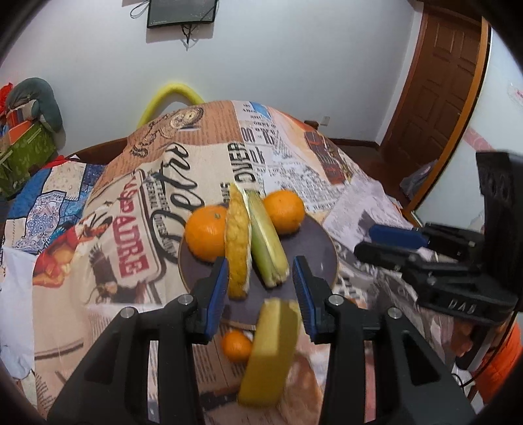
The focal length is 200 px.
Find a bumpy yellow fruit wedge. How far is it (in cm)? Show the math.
Pixel: (238, 255)
Opposite edges: (224, 242), (250, 241)
Apparent size = sqrt((250 - 224)^2 + (242 - 241)^2) = 26 px
Real size: about 2.3 cm
Distance = focal length * real size / apparent size = 200 * 2.3 / 26 = 17.7 cm
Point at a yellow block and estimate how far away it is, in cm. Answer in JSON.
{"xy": [269, 339], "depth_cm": 13.5}
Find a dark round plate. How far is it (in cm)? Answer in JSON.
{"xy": [313, 251], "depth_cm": 25.4}
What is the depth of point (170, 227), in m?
0.260
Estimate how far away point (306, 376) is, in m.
0.140
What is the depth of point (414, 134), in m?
1.495
